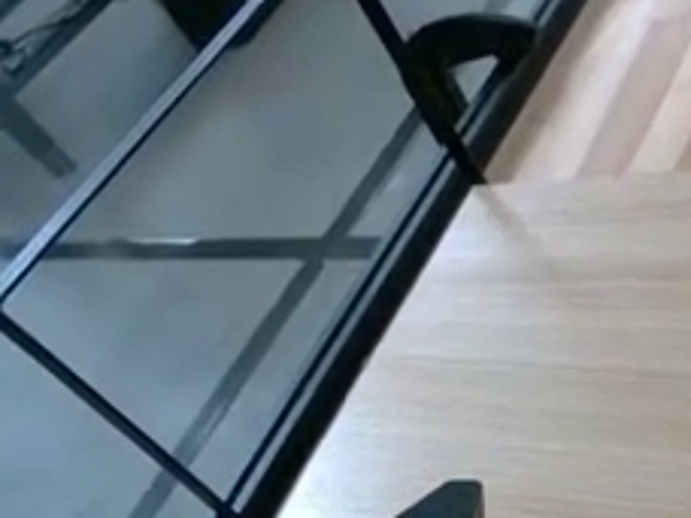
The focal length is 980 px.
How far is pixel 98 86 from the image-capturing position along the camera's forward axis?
397.5cm

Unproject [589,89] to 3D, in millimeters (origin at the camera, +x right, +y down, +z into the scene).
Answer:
(145, -102, 584)

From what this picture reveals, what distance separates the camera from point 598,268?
397mm

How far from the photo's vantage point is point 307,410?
0.45 m

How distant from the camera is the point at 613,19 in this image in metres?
0.63

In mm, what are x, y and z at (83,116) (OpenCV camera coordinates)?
(-875, -484, 3833)

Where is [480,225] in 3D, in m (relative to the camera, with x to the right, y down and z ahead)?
(0.063, -0.016, 0.461)

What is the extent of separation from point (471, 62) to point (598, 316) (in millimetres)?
302

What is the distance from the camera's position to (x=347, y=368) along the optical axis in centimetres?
47.1

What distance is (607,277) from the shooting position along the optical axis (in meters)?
0.39

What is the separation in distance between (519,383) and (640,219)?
0.09 meters

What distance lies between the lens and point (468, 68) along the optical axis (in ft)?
2.13

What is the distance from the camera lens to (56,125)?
3.87 m

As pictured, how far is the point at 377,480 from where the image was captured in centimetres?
37.8
